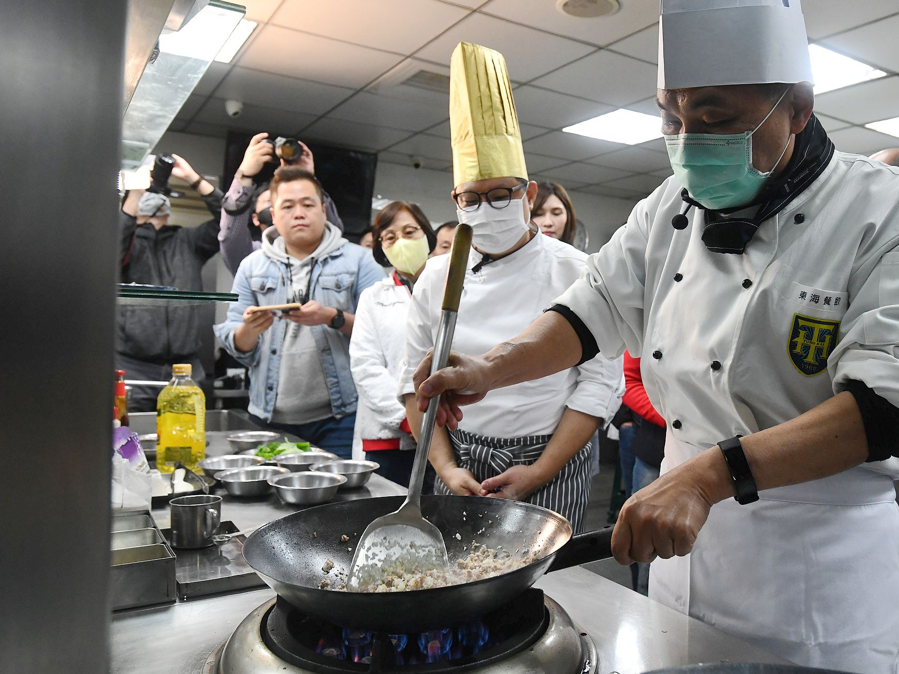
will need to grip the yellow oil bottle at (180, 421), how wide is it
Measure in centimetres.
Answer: Approximately 9.8 centimetres.
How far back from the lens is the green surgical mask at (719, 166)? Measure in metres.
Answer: I'd estimate 1.192 metres.
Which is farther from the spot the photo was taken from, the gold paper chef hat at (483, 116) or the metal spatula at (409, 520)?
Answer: The gold paper chef hat is farther.
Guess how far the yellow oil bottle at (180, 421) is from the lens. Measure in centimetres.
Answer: The yellow oil bottle at (180, 421) sits about 184.8 centimetres away.
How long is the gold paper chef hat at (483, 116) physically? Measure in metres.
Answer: Best guess, 0.284 metres.
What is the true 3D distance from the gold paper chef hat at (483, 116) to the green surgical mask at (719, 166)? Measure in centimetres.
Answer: Estimated: 81.3 centimetres.
